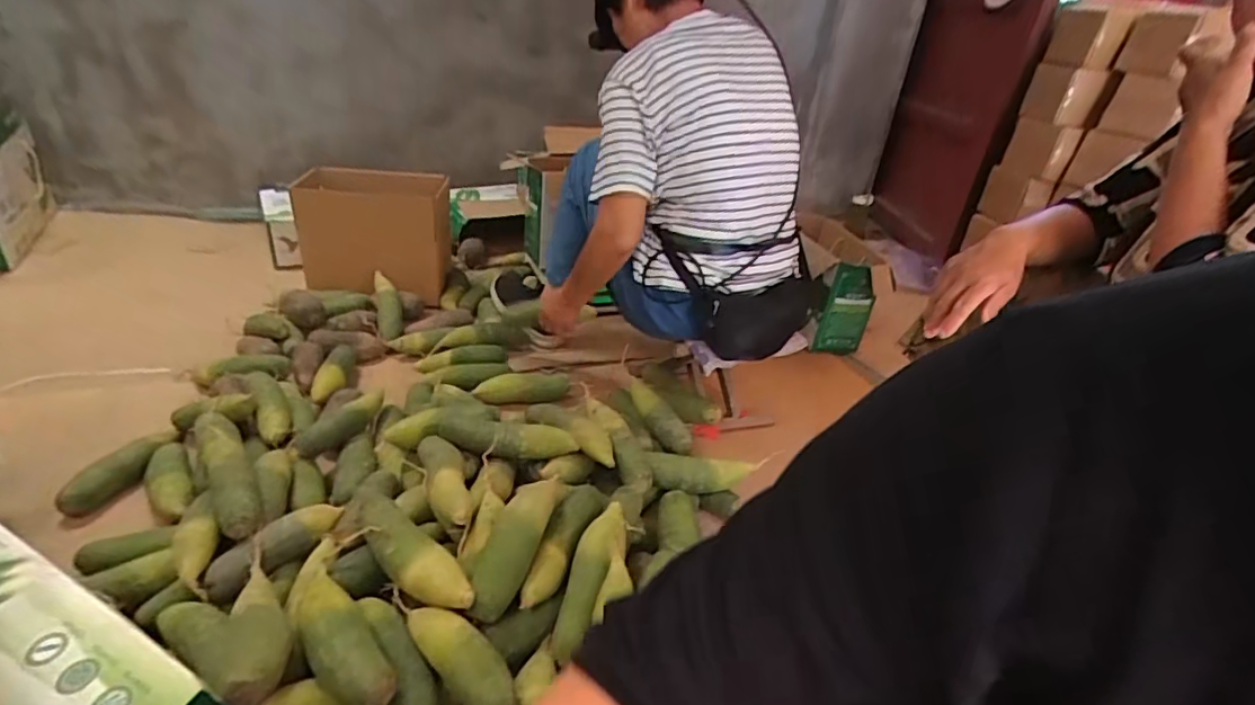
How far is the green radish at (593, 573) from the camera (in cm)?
74.8
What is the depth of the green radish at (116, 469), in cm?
98.0
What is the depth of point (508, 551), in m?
0.741
